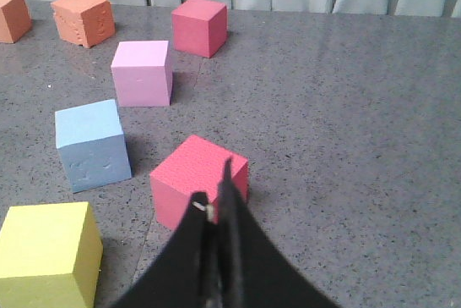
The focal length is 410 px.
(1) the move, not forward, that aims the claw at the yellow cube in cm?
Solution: left 11.5, down 12.8
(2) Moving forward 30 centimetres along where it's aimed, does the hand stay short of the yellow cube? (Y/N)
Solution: N
